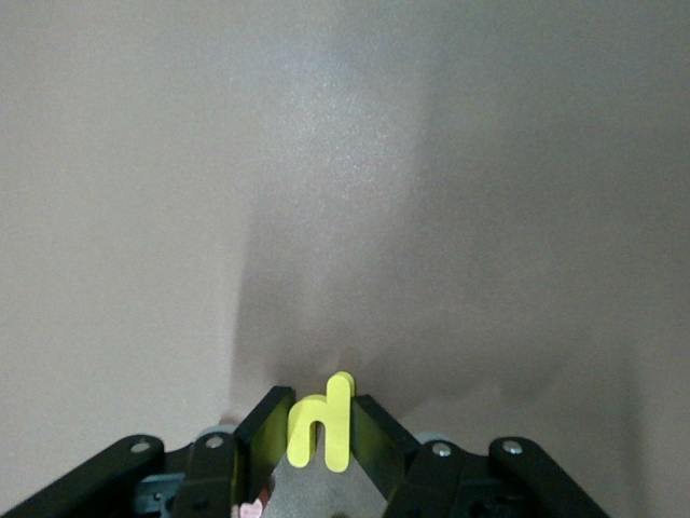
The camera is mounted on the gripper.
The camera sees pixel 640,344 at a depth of 14 centimetres.
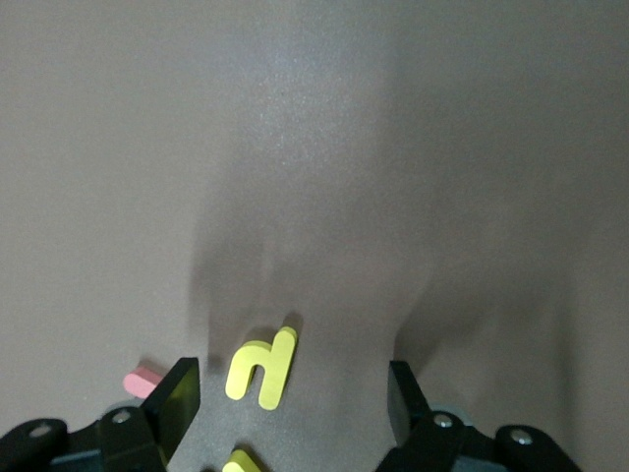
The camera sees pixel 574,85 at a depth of 14 centimetres.
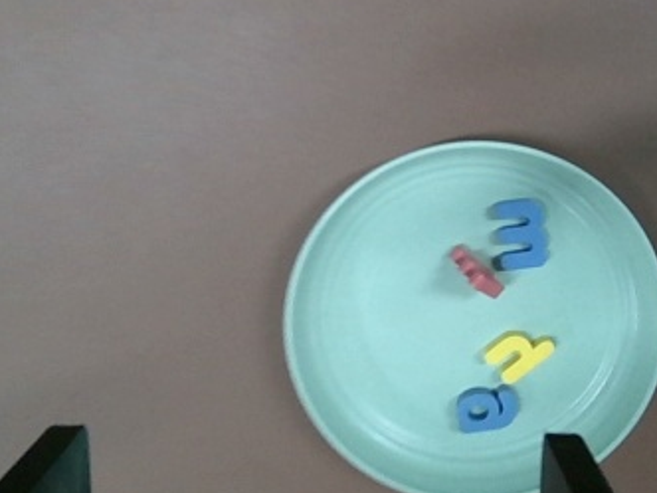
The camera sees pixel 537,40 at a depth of 39 centimetres.
